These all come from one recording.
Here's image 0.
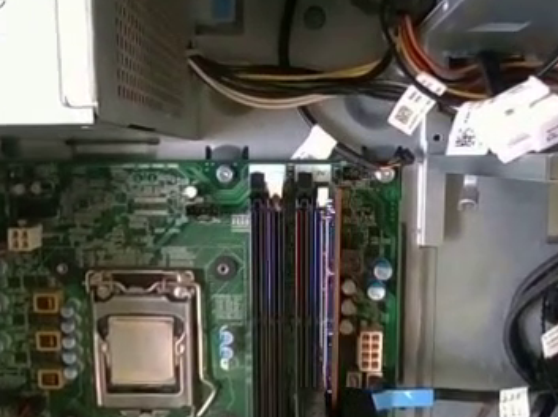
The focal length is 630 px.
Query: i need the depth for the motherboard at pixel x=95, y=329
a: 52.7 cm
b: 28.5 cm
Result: b
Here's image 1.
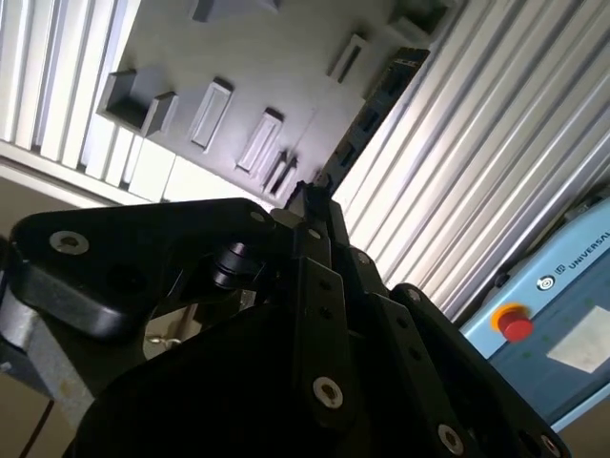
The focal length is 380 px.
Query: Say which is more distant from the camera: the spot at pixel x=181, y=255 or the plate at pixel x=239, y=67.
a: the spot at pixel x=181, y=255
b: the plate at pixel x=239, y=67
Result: b
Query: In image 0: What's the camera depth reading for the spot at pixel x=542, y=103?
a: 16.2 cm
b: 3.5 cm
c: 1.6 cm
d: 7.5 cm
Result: a
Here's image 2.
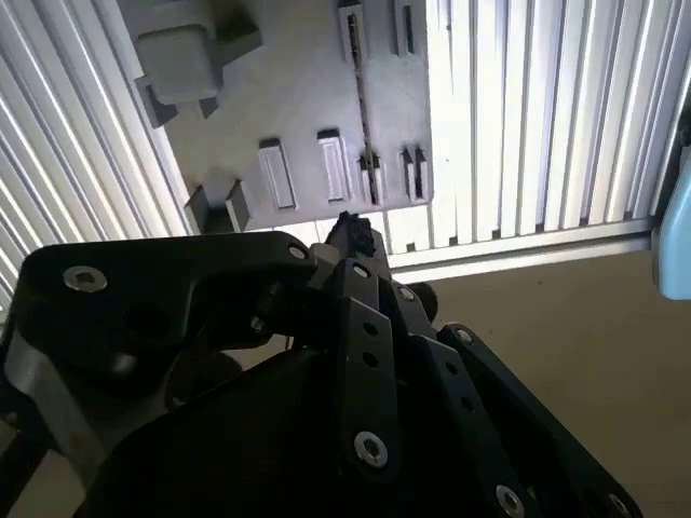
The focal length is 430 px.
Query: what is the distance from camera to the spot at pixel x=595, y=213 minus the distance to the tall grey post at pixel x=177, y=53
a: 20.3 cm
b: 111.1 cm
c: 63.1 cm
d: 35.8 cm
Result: a
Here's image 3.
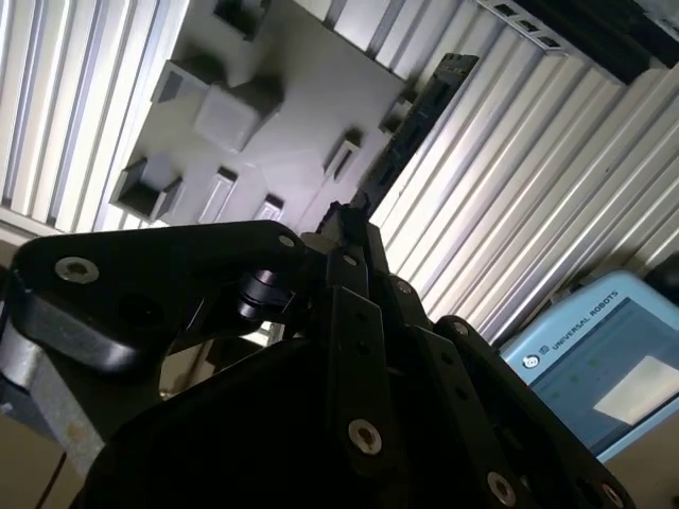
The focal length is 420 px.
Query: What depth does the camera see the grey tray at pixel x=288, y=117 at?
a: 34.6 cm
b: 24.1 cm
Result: a
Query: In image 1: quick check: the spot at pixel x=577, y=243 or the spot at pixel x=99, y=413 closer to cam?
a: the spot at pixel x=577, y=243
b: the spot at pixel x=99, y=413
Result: b
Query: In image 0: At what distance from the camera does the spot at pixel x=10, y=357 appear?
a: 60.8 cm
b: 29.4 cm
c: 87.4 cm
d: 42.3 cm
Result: b
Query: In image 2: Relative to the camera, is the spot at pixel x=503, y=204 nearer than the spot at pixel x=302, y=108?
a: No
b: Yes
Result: a
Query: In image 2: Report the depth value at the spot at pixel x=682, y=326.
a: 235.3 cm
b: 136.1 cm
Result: b
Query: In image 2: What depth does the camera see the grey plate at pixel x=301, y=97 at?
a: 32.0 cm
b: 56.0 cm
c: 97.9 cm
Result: a
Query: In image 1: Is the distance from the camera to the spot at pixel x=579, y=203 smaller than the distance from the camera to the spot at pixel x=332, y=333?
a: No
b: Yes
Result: a
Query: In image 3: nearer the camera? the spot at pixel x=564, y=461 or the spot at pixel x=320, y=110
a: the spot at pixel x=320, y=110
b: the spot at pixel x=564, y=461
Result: b
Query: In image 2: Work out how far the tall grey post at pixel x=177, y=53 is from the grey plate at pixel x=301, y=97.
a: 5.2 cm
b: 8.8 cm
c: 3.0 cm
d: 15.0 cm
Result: d
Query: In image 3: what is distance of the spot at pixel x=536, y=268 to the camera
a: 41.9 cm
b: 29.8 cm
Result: a
